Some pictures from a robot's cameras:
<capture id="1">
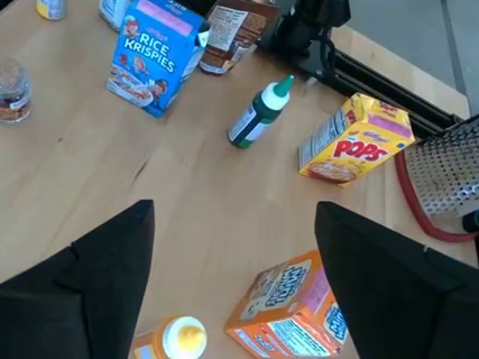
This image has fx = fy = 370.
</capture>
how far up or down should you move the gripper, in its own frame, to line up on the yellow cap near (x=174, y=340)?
Down: 13.9 cm.
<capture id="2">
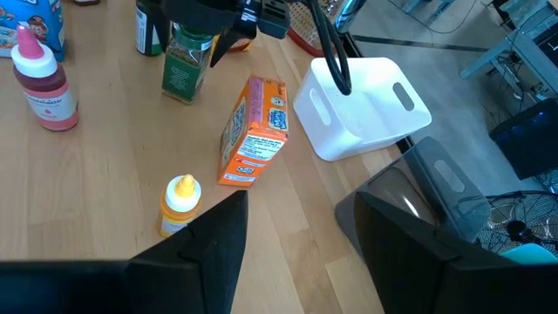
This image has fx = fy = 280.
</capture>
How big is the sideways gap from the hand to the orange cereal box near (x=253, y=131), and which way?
Left: 3.3 cm.
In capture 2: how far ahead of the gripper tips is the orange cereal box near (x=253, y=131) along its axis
15.0 cm.
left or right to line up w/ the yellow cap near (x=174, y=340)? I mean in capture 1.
Left.
